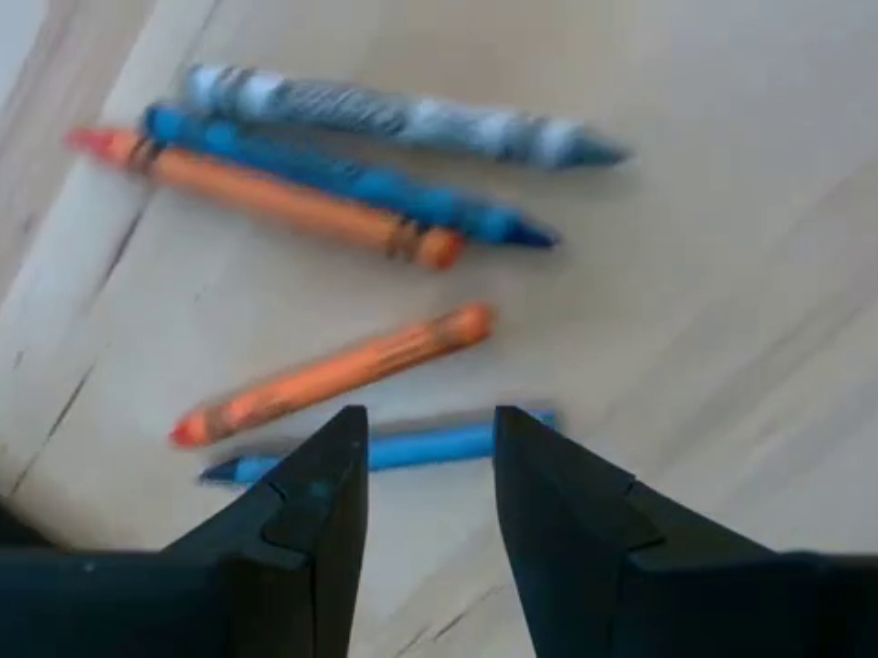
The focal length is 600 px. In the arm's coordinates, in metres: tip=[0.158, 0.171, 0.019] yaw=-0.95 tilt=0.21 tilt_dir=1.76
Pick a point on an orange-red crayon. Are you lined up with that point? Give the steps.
Orange-red crayon: at (434, 339)
Going straight down, the gripper lands at: (451, 380)
Error right in the picture ≈ -0.003 m
Error up in the picture ≈ 0.011 m
Picture right, in the arm's axes = (cos(yaw), sin(yaw)) = (cos(-0.95), sin(-0.95)) = (0.582, -0.813)
Picture up, in the arm's axes = (-sin(yaw), cos(yaw)) = (0.813, 0.582)
Move = error right × picture right + error up × picture up = -0.003 × (0.582, -0.813) + 0.011 × (0.813, 0.582) = (0.007, 0.009) m
New position = tip + move = (0.158, 0.171) + (0.007, 0.009) = (0.165, 0.180) m
Length of the move = √(0.007² + 0.009²) = 0.011 m
Lined up (within 0.02 m)? 0.011 < 0.02, so yes
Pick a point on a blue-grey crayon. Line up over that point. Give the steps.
Blue-grey crayon: at (251, 94)
Going straight down, the gripper lands at: (451, 380)
Error right in the picture ≈ -0.041 m
Error up in the picture ≈ 0.063 m
Picture right, in the arm's axes = (cos(yaw), sin(yaw)) = (cos(-0.95), sin(-0.95)) = (0.582, -0.813)
Picture up, in the arm's axes = (-sin(yaw), cos(yaw)) = (0.813, 0.582)
Move = error right × picture right + error up × picture up = -0.041 × (0.582, -0.813) + 0.063 × (0.813, 0.582) = (0.027, 0.070) m
New position = tip + move = (0.158, 0.171) + (0.027, 0.070) = (0.185, 0.241) m
Length of the move = √(0.027² + 0.070²) = 0.075 m
Lined up to begin with (within 0.02 m)? 0.075 ≥ 0.02, so no
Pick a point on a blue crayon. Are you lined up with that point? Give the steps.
Blue crayon: at (438, 207)
Going straight down, the gripper lands at: (451, 380)
Error right in the picture ≈ -0.003 m
Error up in the picture ≈ 0.040 m
Picture right, in the arm's axes = (cos(yaw), sin(yaw)) = (cos(-0.95), sin(-0.95)) = (0.582, -0.813)
Picture up, in the arm's axes = (-sin(yaw), cos(yaw)) = (0.813, 0.582)
Move = error right × picture right + error up × picture up = -0.003 × (0.582, -0.813) + 0.040 × (0.813, 0.582) = (0.031, 0.026) m
New position = tip + move = (0.158, 0.171) + (0.031, 0.026) = (0.189, 0.197) m
Length of the move = √(0.031² + 0.026²) = 0.040 m
Lined up (within 0.02 m)? 0.040 ≥ 0.02, so no
